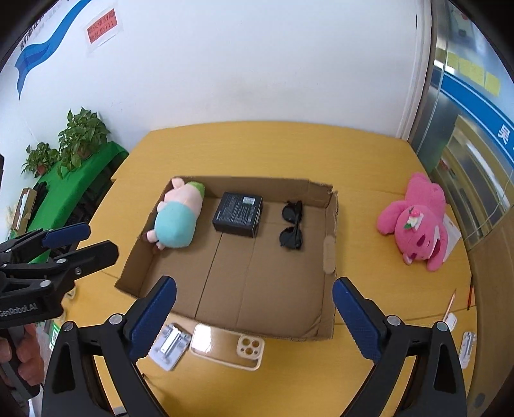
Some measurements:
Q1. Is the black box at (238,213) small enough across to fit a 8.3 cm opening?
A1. No

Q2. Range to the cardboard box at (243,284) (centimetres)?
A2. 41.1 cm

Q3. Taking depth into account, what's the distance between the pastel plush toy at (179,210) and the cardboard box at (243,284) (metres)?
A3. 0.220 m

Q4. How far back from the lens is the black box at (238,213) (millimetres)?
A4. 468 mm

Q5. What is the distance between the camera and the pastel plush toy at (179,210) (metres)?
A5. 0.431 m

